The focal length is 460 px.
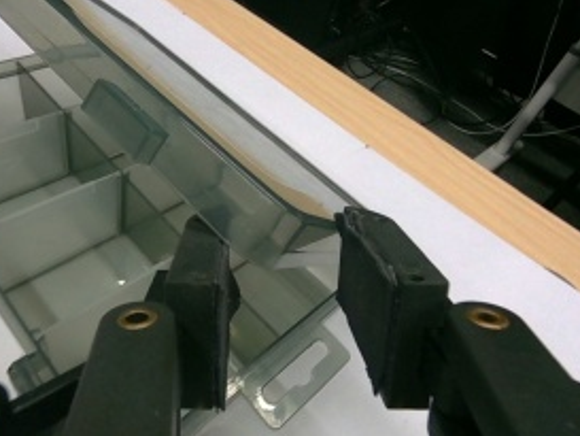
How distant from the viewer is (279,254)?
92 millimetres

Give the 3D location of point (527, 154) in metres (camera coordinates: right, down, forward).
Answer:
(0.815, -0.220, 1.669)

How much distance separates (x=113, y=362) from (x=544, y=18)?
183.5 centimetres

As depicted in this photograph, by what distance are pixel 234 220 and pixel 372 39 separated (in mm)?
1881

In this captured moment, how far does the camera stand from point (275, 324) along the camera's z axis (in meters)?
0.170

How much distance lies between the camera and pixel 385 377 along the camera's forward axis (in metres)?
0.080

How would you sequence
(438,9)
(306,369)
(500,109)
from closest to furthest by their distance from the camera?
(306,369), (438,9), (500,109)

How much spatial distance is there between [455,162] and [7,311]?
0.334m

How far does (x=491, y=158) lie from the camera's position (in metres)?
1.558

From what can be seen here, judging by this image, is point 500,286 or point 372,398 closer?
point 372,398

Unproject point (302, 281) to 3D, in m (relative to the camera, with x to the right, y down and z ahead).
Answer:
(0.005, 0.025, 0.183)

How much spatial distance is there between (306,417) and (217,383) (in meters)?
0.123

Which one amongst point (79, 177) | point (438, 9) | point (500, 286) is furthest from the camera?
point (438, 9)

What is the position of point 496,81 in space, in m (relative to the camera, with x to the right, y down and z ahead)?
(0.782, -0.521, 1.840)

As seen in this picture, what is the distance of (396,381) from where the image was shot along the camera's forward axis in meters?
0.079

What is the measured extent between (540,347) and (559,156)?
1.898 meters

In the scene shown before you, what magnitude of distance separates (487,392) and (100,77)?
3.66 inches

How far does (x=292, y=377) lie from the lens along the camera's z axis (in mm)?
159

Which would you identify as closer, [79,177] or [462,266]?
[79,177]

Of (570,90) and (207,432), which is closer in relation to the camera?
(207,432)

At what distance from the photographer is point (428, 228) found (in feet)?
0.929

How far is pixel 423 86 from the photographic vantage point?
5.910 feet

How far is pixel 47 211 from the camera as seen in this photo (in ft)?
0.562
